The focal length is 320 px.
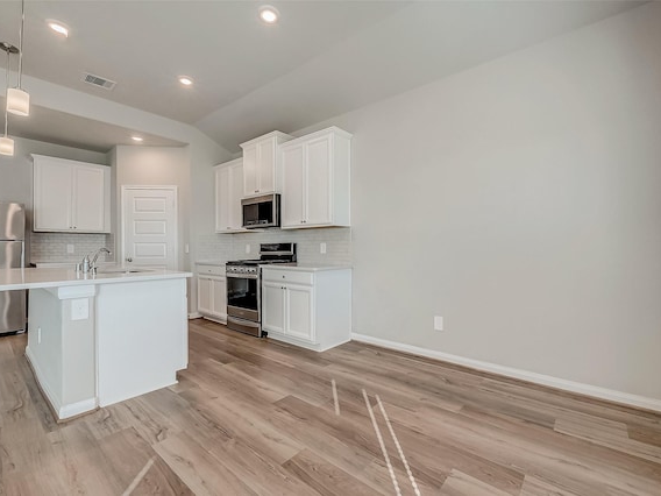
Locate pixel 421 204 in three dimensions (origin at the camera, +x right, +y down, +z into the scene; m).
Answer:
(0.94, -0.45, 3.27)

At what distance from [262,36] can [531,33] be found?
2272 mm

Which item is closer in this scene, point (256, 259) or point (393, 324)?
point (393, 324)

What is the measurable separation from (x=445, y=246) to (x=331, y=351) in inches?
64.3

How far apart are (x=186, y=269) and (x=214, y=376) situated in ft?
9.44

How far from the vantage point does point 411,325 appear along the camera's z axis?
10.9ft

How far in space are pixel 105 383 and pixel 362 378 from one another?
1.92 meters

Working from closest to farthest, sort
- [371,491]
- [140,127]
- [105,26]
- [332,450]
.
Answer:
[371,491], [332,450], [105,26], [140,127]

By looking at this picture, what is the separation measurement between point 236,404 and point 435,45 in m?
3.34

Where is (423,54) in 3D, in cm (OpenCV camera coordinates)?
(85, -177, 291)

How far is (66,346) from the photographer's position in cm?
206

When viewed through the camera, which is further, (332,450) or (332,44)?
(332,44)

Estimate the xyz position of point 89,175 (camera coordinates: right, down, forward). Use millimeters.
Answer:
(-3822, -1152, 5027)

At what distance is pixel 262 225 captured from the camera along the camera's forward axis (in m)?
4.25

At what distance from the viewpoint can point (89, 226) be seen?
5.01 metres

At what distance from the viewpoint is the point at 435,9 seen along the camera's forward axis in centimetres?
252

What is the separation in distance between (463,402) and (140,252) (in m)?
4.96

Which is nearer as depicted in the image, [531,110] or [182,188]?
[531,110]

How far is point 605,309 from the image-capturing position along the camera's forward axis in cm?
233

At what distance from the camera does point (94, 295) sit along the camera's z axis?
2.17 meters

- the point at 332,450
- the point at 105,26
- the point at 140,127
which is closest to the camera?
the point at 332,450

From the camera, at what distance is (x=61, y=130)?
14.5 ft

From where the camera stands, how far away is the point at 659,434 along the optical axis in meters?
1.89
